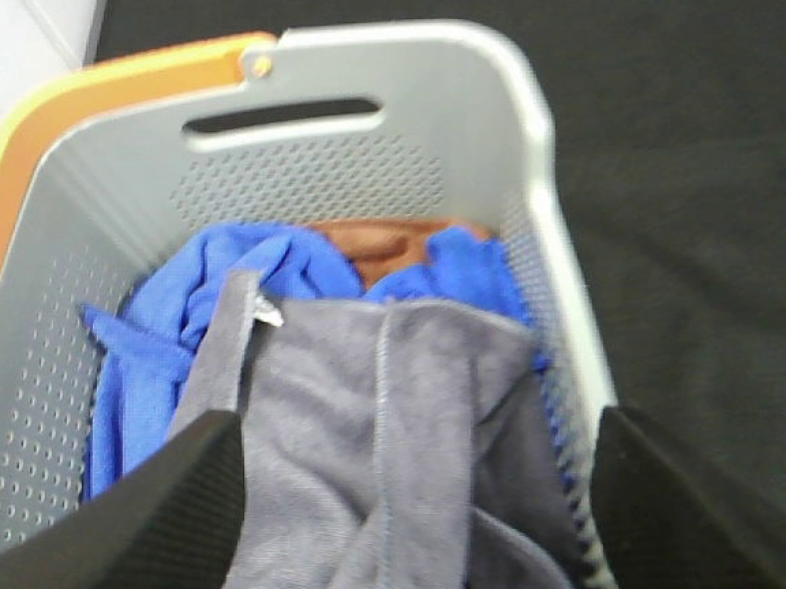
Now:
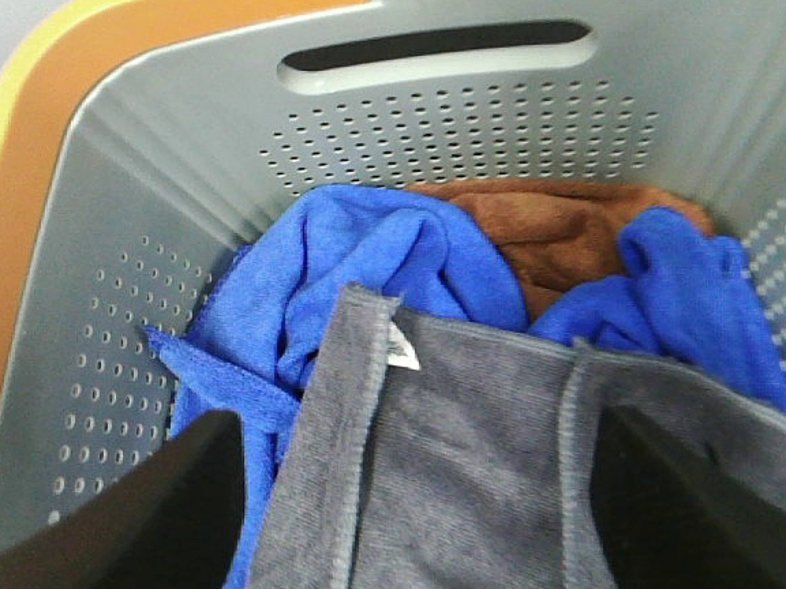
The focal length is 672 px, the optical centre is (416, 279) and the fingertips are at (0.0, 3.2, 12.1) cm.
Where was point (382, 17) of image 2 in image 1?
[247, 95]
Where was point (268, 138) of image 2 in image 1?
[175, 186]
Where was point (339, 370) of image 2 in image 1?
[224, 330]
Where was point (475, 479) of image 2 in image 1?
[321, 397]
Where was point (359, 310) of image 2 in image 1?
[236, 282]
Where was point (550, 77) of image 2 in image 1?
[363, 135]
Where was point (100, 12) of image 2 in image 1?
[65, 92]
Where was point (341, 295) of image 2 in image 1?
[226, 279]
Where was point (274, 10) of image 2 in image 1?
[177, 90]
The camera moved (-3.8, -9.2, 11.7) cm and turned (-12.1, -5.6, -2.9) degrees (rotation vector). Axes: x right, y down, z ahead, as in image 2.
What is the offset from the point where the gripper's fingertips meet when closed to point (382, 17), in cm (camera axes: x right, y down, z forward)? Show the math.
Match in image 1: (247, 95)
Lens distortion: small
With the camera's turn undone = (247, 95) rotated by (12.1, 5.6, 2.9) degrees = (318, -72)
Disparity in y = -72 − 17 = -89 px
Pixels from centre = -72 − 279 = -351 px
Depth = (focal length × move down − pixels from centre × move ahead) ÷ disparity = (672 × (-9.2) − (-351) × 11.7) ÷ (-89) = (-6182.4 − (-4106.7)) ÷ (-89) = -2075.7 ÷ (-89) = 23.3 cm
Right of the camera = (x − centre x) × depth ÷ focal length = (382 − 416) × 23.3 ÷ 672 = -1.2 cm
Down from the camera = (y − centre y) × depth ÷ focal length = (17 − 279) × 23.3 ÷ 672 = -9.1 cm
From the fingertips = (right, down, depth) − fingertips = (-1.2, -9.1, 23.3) − (0.0, 3.2, 12.1) = (-1.2, -12.3, 11.2) cm
Between the fingers? no
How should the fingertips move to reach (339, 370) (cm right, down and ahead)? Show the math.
Match in image 1: (224, 330)
Lens distortion: small
With the camera's turn undone = (224, 330) rotated by (12.1, 5.6, 2.9) degrees = (294, 180)
Disparity in y = 180 − 370 = -190 px
Pixels from centre = 180 − 279 = -99 px
Depth = (focal length × move down − pixels from centre × move ahead) ÷ disparity = (672 × (-9.2) − (-99) × 11.7) ÷ (-190) = (-6182.4 − (-1158.3)) ÷ (-190) = -5024.1 ÷ (-190) = 26.4 cm
Right of the camera = (x − centre x) × depth ÷ focal length = (339 − 416) × 26.4 ÷ 672 = -3.0 cm
Down from the camera = (y − centre y) × depth ÷ focal length = (370 − 279) × 26.4 ÷ 672 = 3.6 cm
From the fingertips = (right, down, depth) − fingertips = (-3.0, 3.6, 26.4) − (0.0, 3.2, 12.1) = (-3.0, 0.4, 14.3) cm
Between the fingers? no
